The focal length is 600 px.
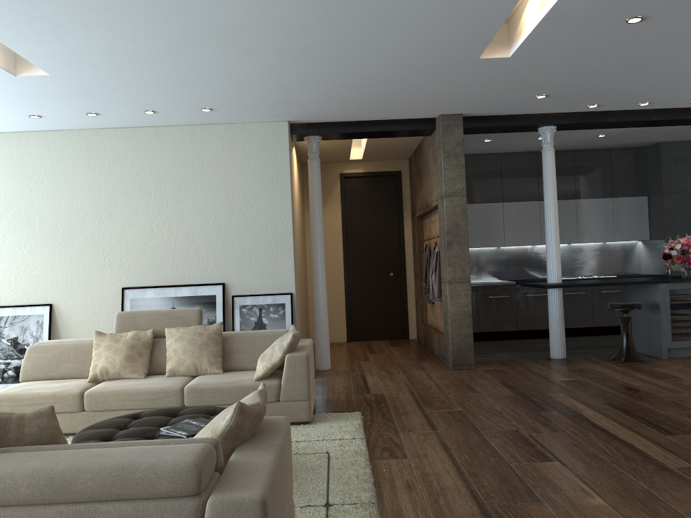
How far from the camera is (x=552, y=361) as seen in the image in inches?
285

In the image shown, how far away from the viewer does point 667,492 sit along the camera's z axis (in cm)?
316

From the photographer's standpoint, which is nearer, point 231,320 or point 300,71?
point 300,71

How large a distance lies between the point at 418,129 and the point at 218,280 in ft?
9.88

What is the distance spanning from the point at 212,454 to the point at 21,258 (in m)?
5.97

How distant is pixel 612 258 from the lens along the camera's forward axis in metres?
10.1

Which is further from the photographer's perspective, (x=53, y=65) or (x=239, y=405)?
(x=53, y=65)

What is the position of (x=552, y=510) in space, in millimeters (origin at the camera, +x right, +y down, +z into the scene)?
(1038, 1261, 3003)

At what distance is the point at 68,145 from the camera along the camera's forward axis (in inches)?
273

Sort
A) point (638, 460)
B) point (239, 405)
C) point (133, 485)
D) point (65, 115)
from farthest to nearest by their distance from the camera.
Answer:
point (65, 115) → point (638, 460) → point (239, 405) → point (133, 485)

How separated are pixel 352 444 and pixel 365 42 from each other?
9.90ft

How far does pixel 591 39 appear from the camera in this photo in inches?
189

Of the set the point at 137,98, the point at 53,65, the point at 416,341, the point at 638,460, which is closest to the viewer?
the point at 638,460

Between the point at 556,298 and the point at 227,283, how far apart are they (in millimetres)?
4022

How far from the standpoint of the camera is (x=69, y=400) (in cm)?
471

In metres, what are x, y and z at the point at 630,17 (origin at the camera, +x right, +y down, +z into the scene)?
(2.08, -1.77, 4.38)

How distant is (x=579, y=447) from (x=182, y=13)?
3904mm

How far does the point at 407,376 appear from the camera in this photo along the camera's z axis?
674 cm

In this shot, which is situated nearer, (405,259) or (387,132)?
(387,132)

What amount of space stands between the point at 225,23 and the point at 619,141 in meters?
7.20

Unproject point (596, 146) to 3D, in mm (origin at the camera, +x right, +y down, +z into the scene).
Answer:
(3997, -1797, 9516)

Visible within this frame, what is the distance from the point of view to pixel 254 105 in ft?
20.6

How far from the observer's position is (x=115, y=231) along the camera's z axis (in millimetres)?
6937
